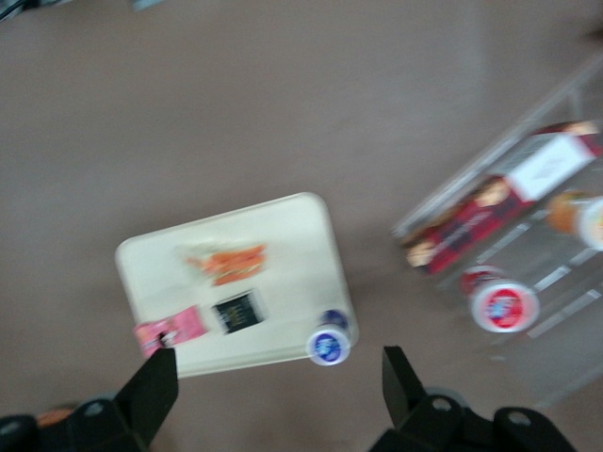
- Of the point at <437, 75> and the point at <497, 309>, which one is farther from the camera? Answer in JSON.
- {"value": "point at <437, 75>"}
- Estimate the distance between the camera and the point at <91, 20>. I need it in meters. Answer in JSON.
- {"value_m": 0.592}
- between the point at <272, 95> and the point at <427, 234> which is further from camera
Answer in JSON.
- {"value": "point at <272, 95>"}
- What is the distance between the camera and the point at <385, 108>? I need it in meters. Answer in JSON.
- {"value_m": 0.529}
- How far away from the viewer does the point at <408, 223> sit? I need it in meters. Answer in JSON.
- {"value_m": 0.547}
